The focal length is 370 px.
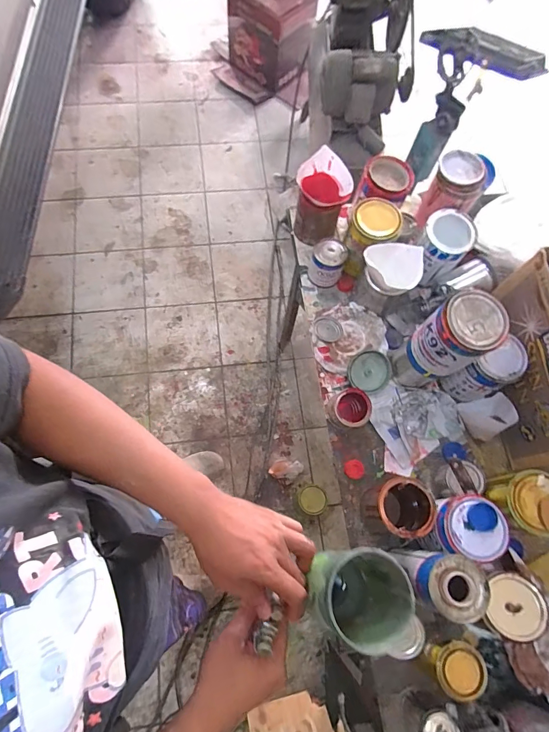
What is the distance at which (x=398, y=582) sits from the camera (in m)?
0.34

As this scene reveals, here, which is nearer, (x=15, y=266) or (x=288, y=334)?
(x=15, y=266)

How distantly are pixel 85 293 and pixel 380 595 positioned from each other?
161.3cm

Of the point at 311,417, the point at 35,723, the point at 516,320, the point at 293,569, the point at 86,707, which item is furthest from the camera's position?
the point at 311,417

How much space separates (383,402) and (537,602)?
0.41m

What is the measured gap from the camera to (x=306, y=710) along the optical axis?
0.90m

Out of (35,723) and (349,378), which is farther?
(349,378)

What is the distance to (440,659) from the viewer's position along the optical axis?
1.634ft

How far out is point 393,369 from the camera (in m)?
0.81

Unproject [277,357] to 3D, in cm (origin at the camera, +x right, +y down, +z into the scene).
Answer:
(1.0, -2.2, 156.5)

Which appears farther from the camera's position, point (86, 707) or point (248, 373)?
point (248, 373)

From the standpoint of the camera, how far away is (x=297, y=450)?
4.542ft

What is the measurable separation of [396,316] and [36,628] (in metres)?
0.82

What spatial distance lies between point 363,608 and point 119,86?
8.481 ft

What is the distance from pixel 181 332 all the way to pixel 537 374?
124.0 cm

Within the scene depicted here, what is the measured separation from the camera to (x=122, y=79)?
2.10 metres

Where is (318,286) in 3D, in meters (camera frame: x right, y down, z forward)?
(0.097, -0.172, 0.879)

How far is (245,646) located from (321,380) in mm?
527

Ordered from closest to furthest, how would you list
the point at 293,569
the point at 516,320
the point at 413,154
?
1. the point at 293,569
2. the point at 516,320
3. the point at 413,154

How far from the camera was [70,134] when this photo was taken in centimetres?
194.5

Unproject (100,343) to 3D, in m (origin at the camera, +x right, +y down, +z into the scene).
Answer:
(-0.724, -0.080, 1.532)

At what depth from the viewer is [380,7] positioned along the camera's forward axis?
1.59 metres

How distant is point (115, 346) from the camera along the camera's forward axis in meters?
1.54
